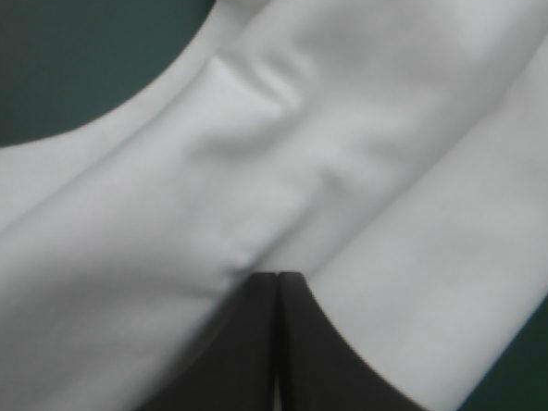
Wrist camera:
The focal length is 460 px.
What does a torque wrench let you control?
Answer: How tightly a fastener is turned
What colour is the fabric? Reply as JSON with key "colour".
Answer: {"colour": "white"}
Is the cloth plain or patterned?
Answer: Plain, no pattern
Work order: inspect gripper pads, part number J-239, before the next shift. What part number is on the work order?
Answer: J-239
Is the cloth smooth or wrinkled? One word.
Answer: Wrinkled
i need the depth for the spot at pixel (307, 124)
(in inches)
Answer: ~4.8 inches
